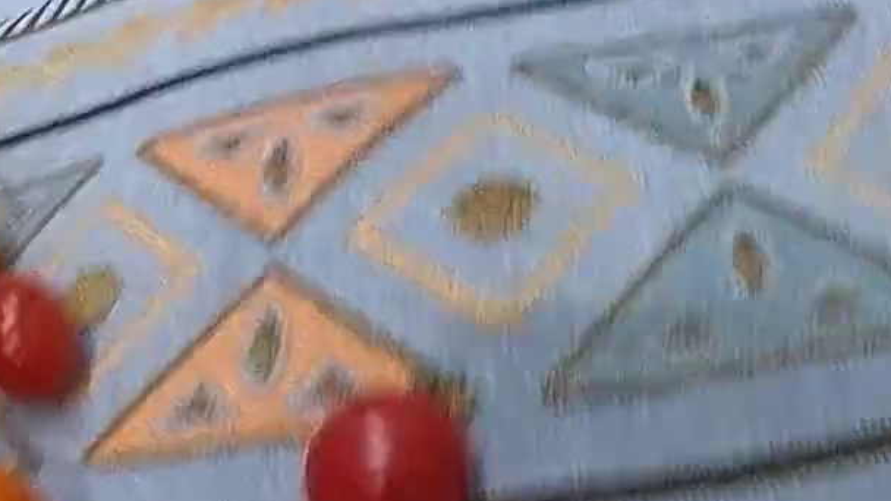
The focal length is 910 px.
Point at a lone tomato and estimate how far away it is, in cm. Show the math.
Location: (387, 479)
Edges: (299, 492), (475, 474)
Size in the image = sqrt((475 - 299)**2 + (492 - 474)**2) = 177 px
Real size ~ 3.0 cm
Distance = focal length * real size / size in the image = 910 * 3.0 / 177 = 15.4 cm
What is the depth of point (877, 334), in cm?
16.0
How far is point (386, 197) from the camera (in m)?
0.200
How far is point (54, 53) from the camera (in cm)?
26.9
